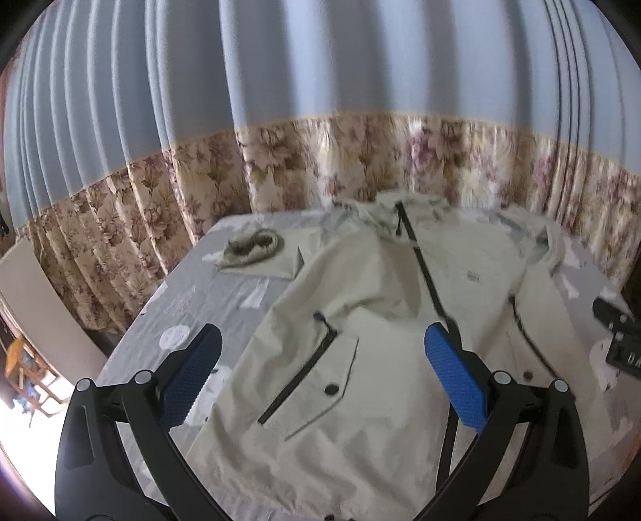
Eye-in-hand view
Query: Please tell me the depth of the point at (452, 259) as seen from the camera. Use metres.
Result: roughly 0.383 metres
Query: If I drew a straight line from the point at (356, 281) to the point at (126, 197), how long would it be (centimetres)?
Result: roughly 89.7 centimetres
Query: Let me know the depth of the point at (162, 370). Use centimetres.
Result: roughly 6.8 centimetres
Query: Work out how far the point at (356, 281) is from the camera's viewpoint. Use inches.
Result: roughly 13.0 inches
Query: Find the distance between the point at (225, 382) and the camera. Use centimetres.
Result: roughly 26.3 centimetres
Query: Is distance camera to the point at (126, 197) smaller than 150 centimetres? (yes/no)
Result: yes
